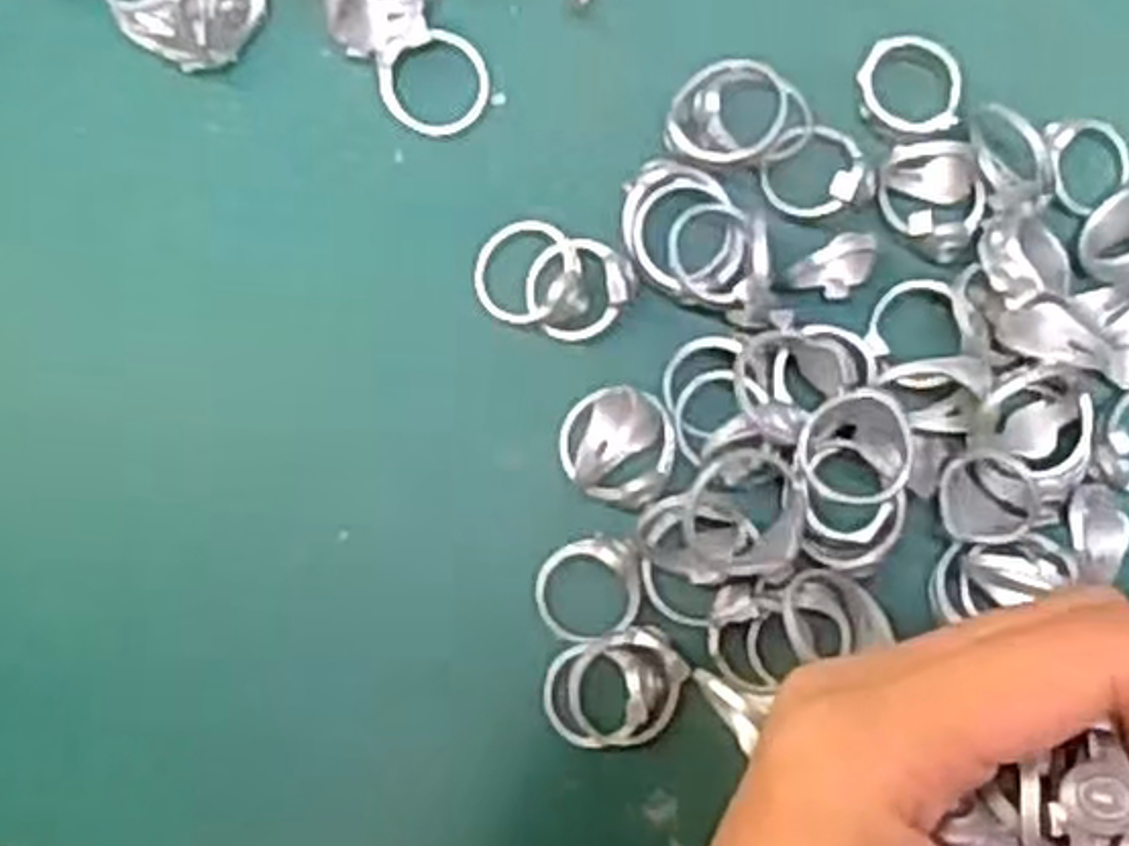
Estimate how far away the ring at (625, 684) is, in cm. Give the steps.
Endpoints: (542, 686), (688, 685)
Physical size ≈ 2.9 cm
Apparent size = √((688 - 542)² + (686 - 685)²) = 146 px
Focal length ≈ 1420 px
Depth = focal length × physical size / apparent size = 1420 × 2.9 / 146 = 28.2 cm
